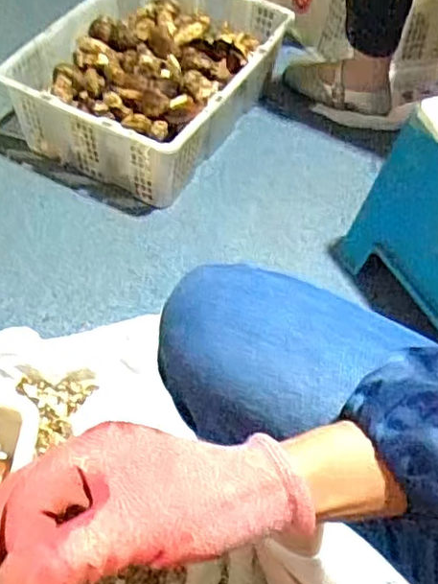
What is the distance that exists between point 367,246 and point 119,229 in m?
0.391

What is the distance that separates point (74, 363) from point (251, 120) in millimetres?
602

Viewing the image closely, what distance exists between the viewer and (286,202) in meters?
1.166

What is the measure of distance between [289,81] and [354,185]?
289 millimetres

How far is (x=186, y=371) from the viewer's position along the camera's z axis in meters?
0.422

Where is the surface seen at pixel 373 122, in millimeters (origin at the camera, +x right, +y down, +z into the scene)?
(298, -327, 1268)

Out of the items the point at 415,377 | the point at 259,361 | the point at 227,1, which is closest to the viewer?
the point at 415,377

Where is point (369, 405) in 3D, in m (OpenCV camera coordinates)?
(0.075, 0.057, 0.329)

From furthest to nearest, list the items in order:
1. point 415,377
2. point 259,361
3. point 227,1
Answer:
1. point 227,1
2. point 259,361
3. point 415,377

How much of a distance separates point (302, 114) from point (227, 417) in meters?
0.979

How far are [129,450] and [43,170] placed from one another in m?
0.927

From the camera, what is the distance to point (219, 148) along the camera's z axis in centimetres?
118.2

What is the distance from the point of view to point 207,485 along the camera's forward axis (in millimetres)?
291

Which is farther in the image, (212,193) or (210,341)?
(212,193)

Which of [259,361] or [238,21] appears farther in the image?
[238,21]

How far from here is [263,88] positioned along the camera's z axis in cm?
126.0

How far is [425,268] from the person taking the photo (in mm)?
916

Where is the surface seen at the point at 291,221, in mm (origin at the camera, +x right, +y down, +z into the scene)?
(126, -123, 1137)

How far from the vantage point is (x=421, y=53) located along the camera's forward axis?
1.329 metres

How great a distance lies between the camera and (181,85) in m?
1.131

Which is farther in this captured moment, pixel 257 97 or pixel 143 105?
pixel 257 97

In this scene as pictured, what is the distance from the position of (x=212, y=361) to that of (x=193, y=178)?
76.0cm

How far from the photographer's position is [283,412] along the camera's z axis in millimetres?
397
